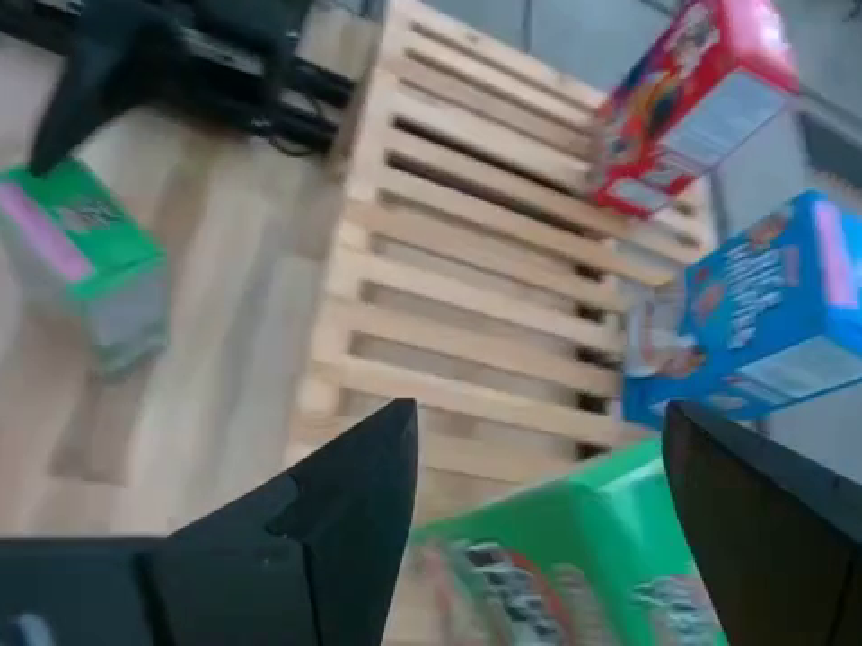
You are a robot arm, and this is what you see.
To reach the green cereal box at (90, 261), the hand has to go left.
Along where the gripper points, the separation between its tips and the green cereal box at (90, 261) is 15.9 cm.
